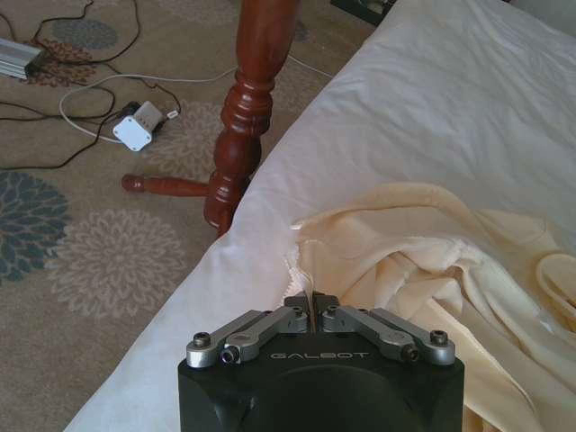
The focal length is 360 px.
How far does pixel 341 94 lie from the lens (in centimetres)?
58.1

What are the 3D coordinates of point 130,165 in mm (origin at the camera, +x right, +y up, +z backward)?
(-515, 180, -1144)

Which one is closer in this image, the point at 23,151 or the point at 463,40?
the point at 463,40

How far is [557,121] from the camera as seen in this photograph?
0.74m

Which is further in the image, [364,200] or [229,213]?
[229,213]

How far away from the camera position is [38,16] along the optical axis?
4.786 feet

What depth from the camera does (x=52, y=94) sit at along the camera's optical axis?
4.013 ft

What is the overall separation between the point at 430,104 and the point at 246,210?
42.3cm

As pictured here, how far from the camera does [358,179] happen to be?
1.413 ft

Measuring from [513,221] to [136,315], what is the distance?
0.82 meters

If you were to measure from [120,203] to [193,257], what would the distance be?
0.916 feet

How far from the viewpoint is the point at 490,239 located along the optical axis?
1.296 feet

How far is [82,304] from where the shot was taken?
853 millimetres

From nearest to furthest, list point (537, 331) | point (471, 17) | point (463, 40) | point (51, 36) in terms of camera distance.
point (537, 331) → point (463, 40) → point (471, 17) → point (51, 36)

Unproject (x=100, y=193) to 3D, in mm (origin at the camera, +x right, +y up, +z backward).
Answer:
(-565, 82, -1050)

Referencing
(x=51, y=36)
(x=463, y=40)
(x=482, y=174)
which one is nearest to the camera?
(x=482, y=174)

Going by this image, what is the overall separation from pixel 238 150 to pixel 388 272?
0.54 meters

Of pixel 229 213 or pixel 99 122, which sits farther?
pixel 99 122

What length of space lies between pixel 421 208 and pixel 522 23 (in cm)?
123.9

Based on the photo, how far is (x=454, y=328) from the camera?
0.30m

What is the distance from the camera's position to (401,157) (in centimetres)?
49.4

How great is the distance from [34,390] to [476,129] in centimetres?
100.3

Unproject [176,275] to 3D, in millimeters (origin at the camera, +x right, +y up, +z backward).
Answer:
(-309, -151, -966)
